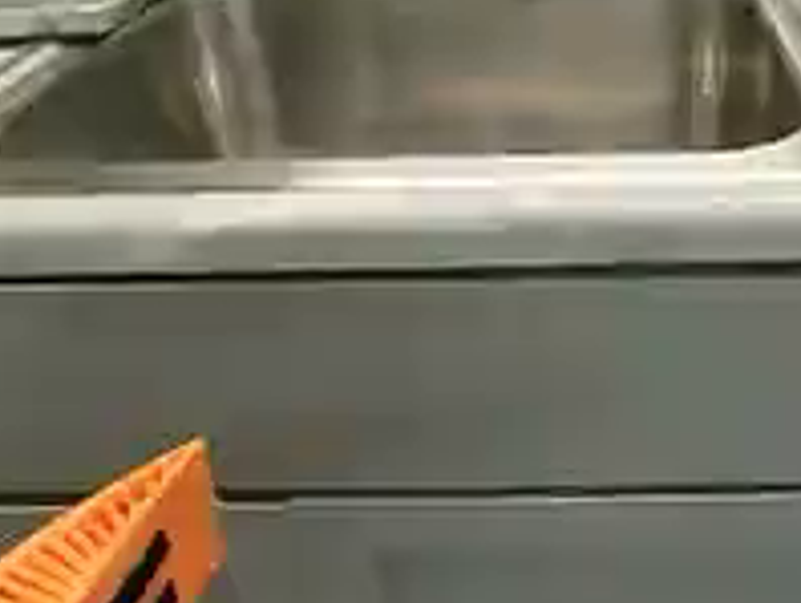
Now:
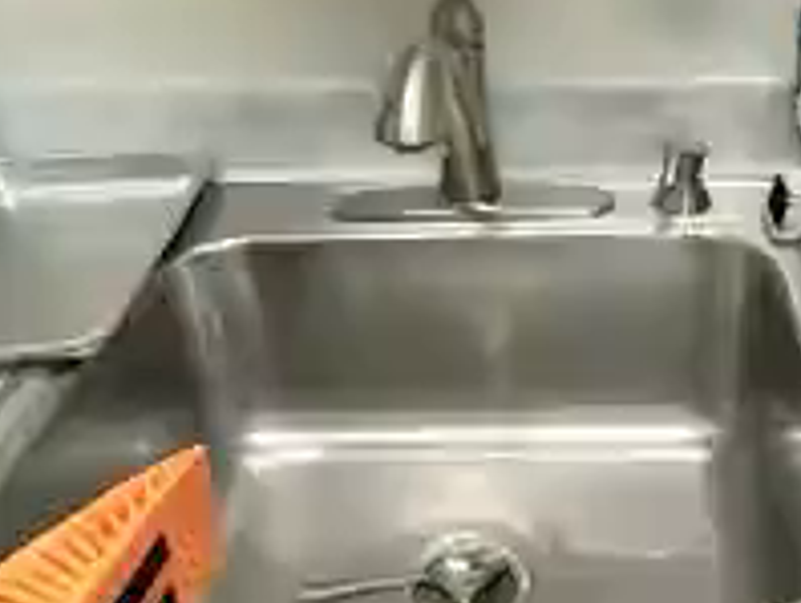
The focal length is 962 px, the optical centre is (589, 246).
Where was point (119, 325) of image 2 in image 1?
[132, 10]
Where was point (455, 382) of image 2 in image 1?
[443, 126]
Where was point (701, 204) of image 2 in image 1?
out of view
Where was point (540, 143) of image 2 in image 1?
out of view
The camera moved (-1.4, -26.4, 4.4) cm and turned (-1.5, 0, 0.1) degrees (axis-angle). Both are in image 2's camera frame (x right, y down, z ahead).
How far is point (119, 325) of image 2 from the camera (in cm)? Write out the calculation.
In image 1: (132, 10)
Lens distortion: small
Without the rotation = (132, 10) rotated by (1.5, 0, -0.1) degrees = (128, -16)
Disparity in y = -16 - 325 = -341 px
Pixels from centre = -16 - 246 = -262 px
Depth = (focal length × move down - pixels from centre × move ahead) / disparity = (962 × (-26.4) - (-262) × 4.4) / (-341) = (-25396.8 - (-1152.8)) / (-341) = -24244 / (-341) = 71.1 cm
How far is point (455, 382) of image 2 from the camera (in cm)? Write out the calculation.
In image 1: (443, 126)
Lens distortion: small
Without the rotation = (443, 126) rotated by (1.5, 0, -0.1) degrees = (442, 101)
Disparity in y = 101 - 382 = -281 px
Pixels from centre = 101 - 246 = -145 px
Depth = (focal length × move down - pixels from centre × move ahead) / disparity = (962 × (-26.4) - (-145) × 4.4) / (-281) = (-25396.8 - (-638)) / (-281) = -24758.8 / (-281) = 88.1 cm
